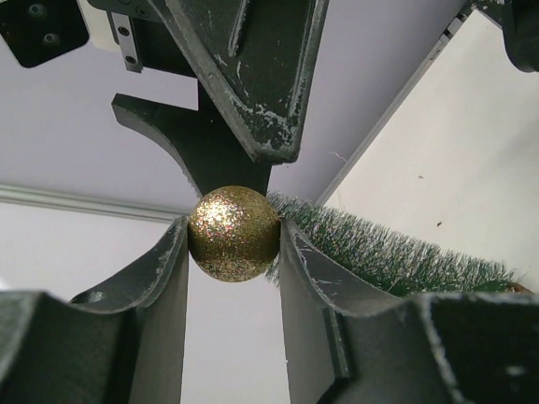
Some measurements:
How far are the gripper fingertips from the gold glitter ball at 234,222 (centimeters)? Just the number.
1.2
